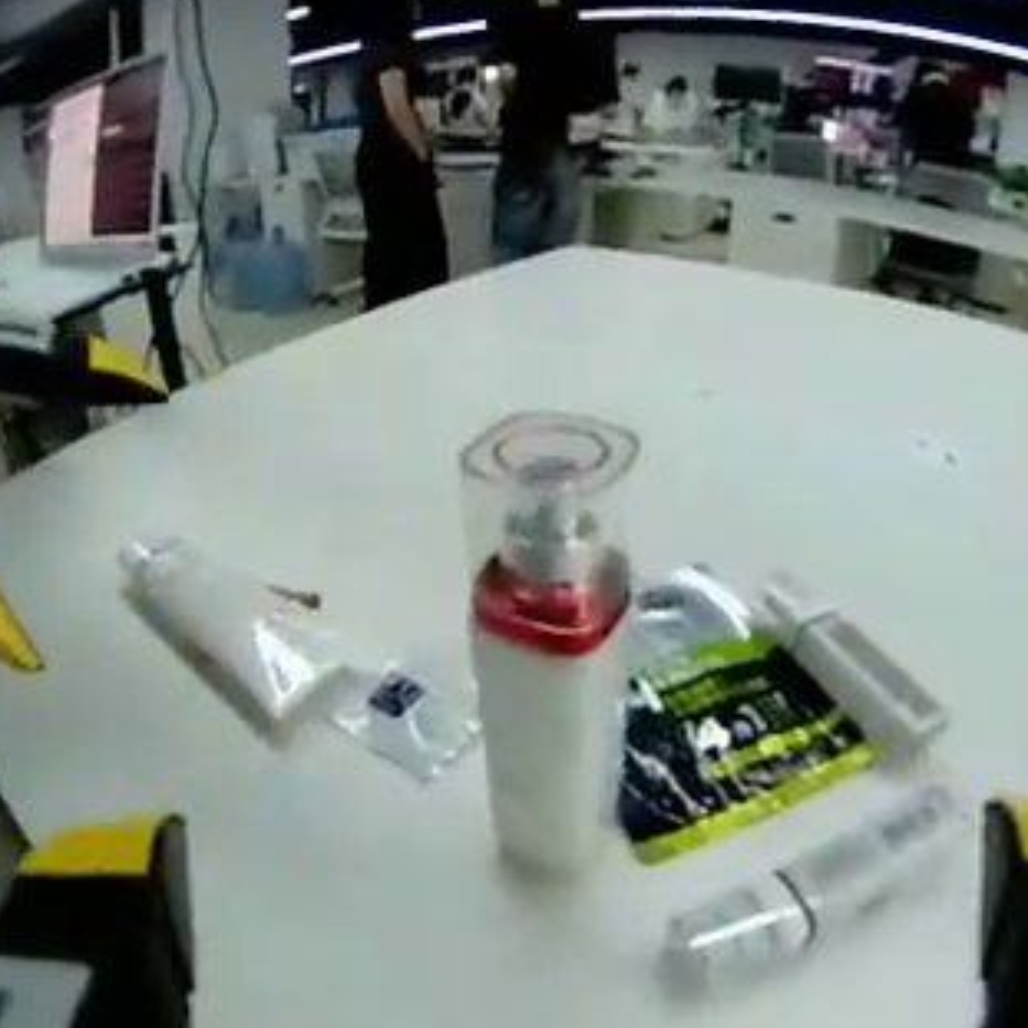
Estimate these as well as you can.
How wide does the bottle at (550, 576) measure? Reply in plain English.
To fit around the bottle at (550, 576), the fingers should spread 3.9 centimeters.
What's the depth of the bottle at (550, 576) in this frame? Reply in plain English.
The camera is separated from the bottle at (550, 576) by 17.1 centimeters.
